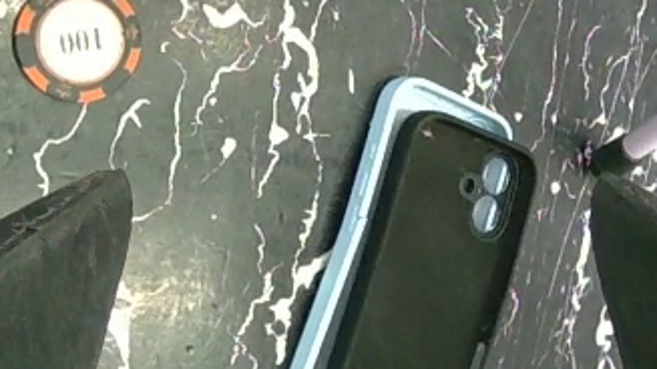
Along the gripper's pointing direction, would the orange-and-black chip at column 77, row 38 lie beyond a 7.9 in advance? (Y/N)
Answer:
N
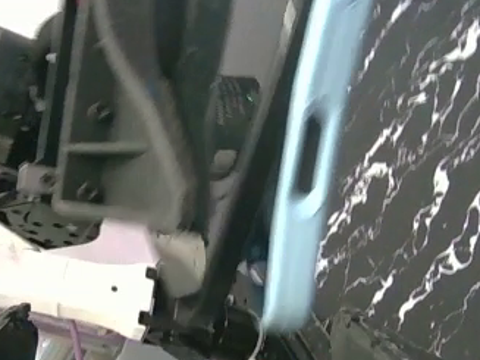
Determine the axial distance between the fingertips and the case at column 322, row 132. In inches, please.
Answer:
About 0.6 in along the axis.
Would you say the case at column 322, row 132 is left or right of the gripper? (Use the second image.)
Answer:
Should be right.
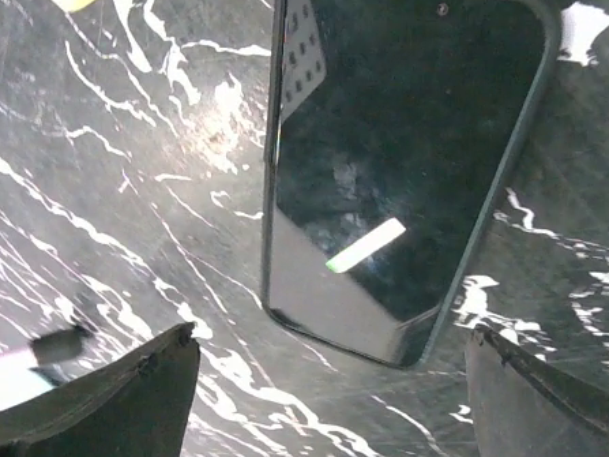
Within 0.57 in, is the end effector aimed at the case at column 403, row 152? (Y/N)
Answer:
N
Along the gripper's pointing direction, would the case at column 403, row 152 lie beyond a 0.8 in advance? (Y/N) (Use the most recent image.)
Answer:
Y
